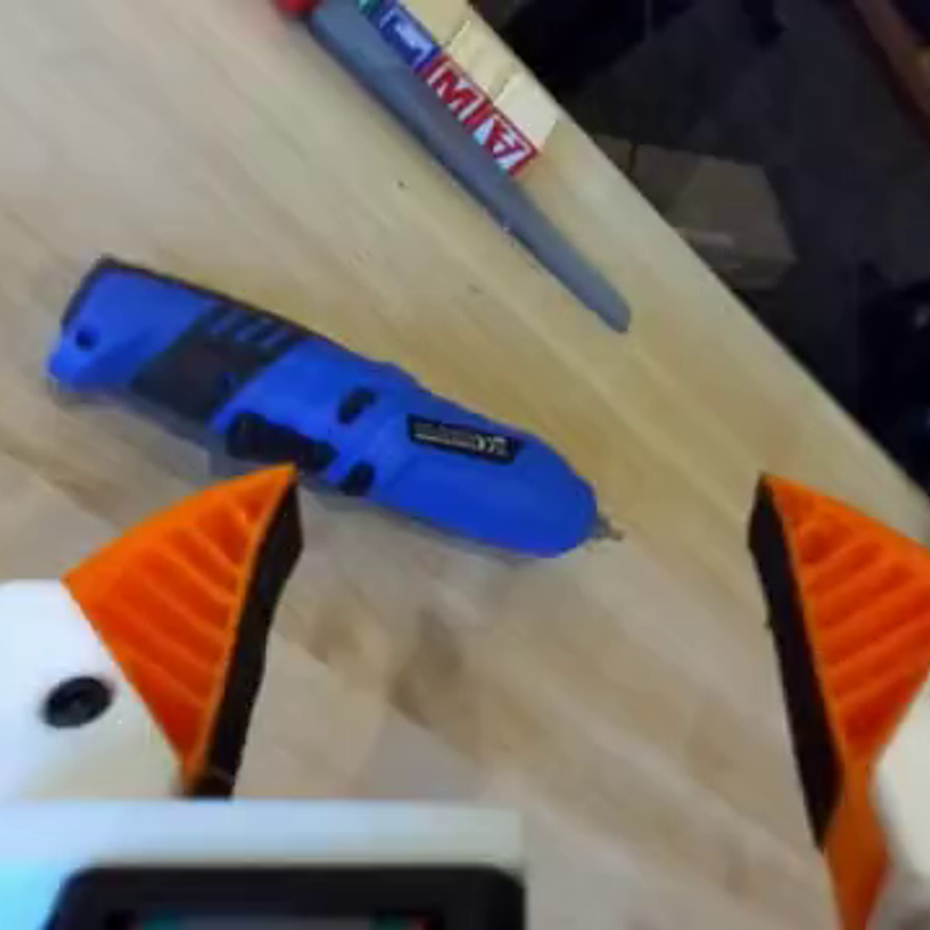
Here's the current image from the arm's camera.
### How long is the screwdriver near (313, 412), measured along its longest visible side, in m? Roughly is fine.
Around 0.20 meters

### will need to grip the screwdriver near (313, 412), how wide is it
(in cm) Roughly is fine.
Around 4 centimeters

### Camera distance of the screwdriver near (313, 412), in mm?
Around 301 millimeters

